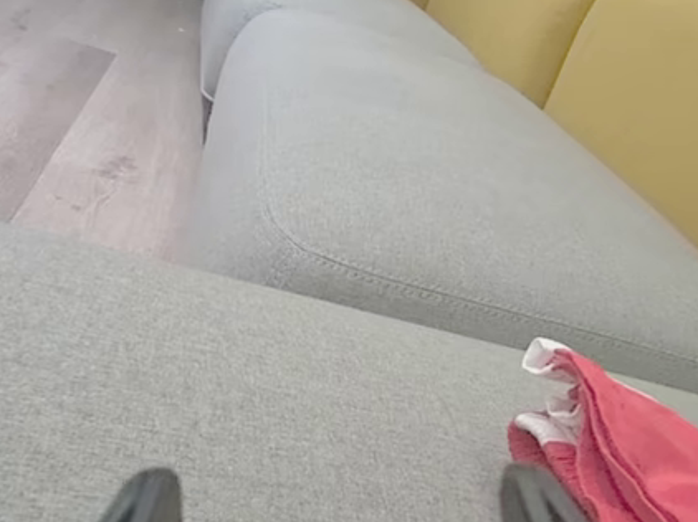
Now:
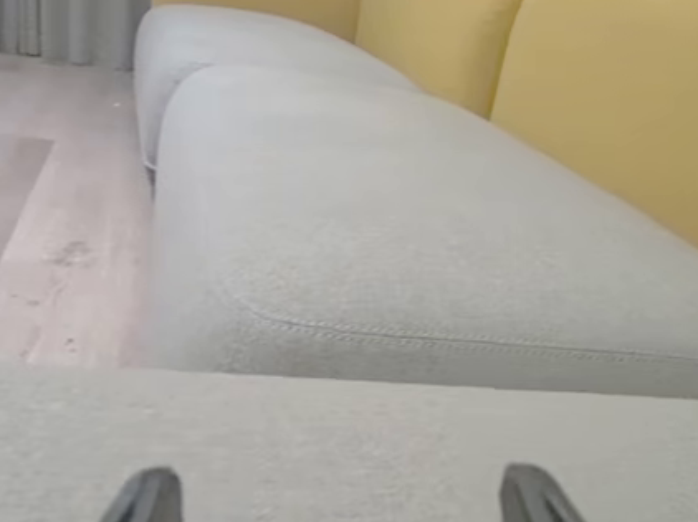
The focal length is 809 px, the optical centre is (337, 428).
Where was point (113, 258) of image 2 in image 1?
[157, 179]
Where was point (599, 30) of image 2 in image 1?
[663, 40]
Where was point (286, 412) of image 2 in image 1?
[318, 322]
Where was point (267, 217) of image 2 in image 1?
[319, 159]
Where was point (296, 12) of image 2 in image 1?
out of view
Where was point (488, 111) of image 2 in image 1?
[543, 100]
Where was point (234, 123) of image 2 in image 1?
[299, 67]
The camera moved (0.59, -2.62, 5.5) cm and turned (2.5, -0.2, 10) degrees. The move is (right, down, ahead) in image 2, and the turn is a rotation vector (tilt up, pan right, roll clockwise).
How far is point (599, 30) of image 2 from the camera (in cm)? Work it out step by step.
Same point in image 1: (663, 40)
Lens distortion: small
Corrected for the turn = (663, 40) rotated by (-2.5, 0.2, -10) degrees = (591, 32)
Disparity in x = 591 − 599 = -8 px, too small to triangulate
Depth by eye ≈ 121.3 cm
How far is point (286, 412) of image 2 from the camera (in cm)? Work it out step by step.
Same point in image 1: (318, 322)
Lens distortion: small
Corrected for the turn = (318, 322) rotated by (-2.5, 0.2, -10) degrees = (306, 362)
Disparity in y = 362 − 412 = -50 px
Pixels from centre = 362 − 428 = -66 px
Depth = (focal length × move down − pixels from centre × move ahead) ÷ disparity = (809 × (-2.62) − (-66) × 5.5) ÷ (-50) = (-2119.58 − (-363)) ÷ (-50) = -1756.58 ÷ (-50) = 35.1 cm
